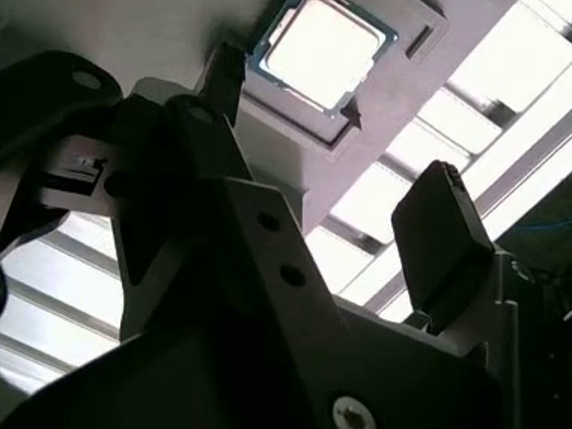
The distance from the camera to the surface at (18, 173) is 3.6 in.
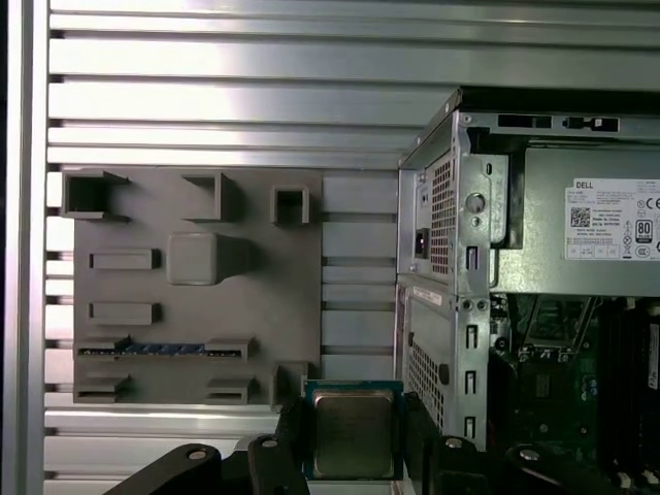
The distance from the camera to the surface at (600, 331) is 13.8 in.
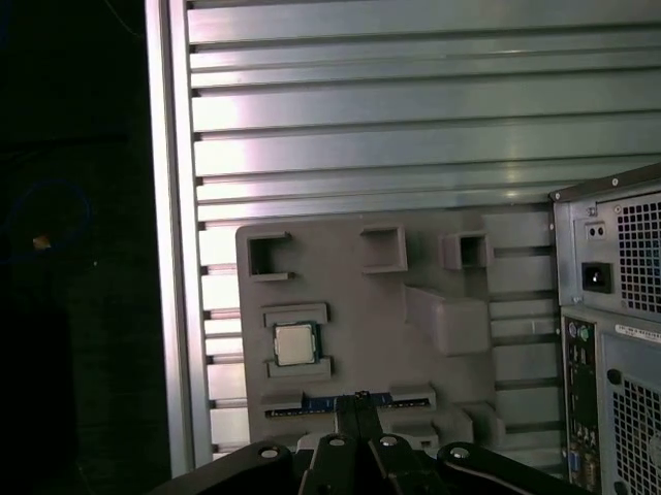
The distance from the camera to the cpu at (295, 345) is 13.6 in.
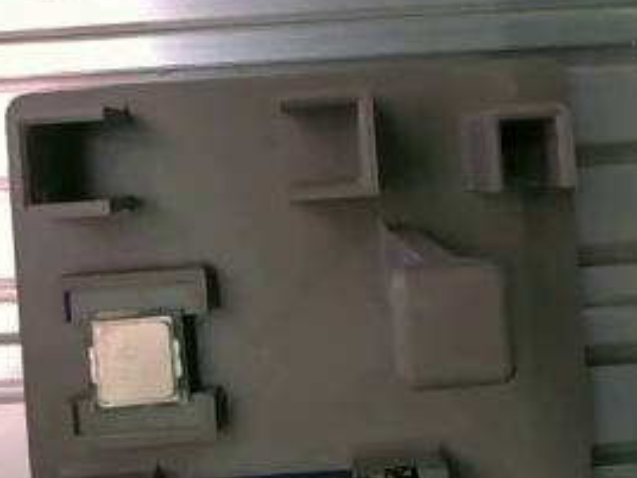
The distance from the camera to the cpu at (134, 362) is 14.2 in.
